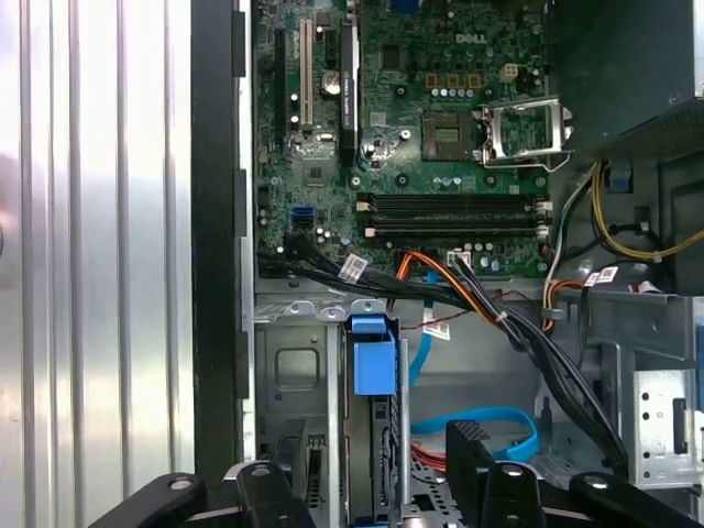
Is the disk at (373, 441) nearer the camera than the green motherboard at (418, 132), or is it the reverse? The disk
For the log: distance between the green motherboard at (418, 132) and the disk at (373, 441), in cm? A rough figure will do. 25 centimetres
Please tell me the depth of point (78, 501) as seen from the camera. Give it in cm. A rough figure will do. 36 centimetres
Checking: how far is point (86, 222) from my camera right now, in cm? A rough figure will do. 37 centimetres
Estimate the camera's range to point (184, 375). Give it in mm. 370 millimetres
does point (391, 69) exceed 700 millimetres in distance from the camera No
